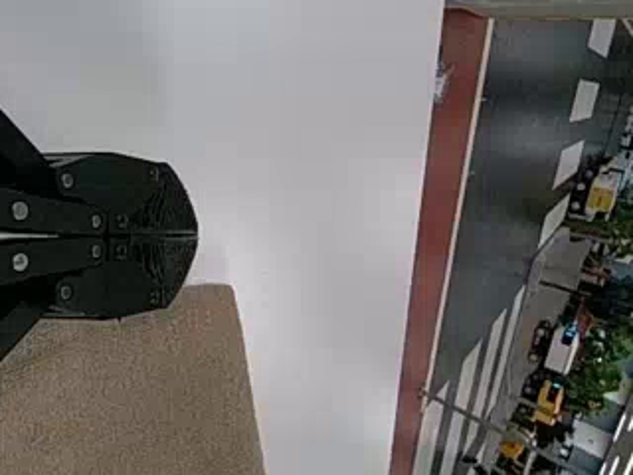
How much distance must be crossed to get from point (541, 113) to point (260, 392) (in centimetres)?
460.0

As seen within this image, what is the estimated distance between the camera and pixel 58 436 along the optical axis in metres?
0.243

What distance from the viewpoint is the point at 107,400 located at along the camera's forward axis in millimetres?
261

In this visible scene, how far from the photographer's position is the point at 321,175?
38.5cm

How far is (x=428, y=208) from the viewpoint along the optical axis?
2846mm

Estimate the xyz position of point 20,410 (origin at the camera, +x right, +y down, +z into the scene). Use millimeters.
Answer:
(-153, 90, 230)

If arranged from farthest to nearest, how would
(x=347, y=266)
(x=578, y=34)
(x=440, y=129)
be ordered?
(x=578, y=34) → (x=440, y=129) → (x=347, y=266)

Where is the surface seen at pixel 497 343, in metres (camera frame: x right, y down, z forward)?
(2.235, 1.305, 5.149)

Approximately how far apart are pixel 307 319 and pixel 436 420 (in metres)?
4.176

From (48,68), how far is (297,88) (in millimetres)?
173

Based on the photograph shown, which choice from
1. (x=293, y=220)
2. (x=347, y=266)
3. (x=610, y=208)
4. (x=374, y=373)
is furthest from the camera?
(x=610, y=208)

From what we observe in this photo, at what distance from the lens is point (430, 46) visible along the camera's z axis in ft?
1.551

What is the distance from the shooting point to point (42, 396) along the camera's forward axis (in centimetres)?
23.7

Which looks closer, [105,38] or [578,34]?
[105,38]

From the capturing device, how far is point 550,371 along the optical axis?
7.760 metres

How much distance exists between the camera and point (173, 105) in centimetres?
25.8

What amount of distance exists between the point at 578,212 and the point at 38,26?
28.751 ft

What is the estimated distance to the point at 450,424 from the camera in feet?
14.803

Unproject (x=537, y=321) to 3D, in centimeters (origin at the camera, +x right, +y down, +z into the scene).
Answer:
(376.0, 143.2, 706.5)

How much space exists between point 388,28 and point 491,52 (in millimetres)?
2812

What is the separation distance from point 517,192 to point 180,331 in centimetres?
444.5

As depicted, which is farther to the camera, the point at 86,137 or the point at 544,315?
the point at 544,315
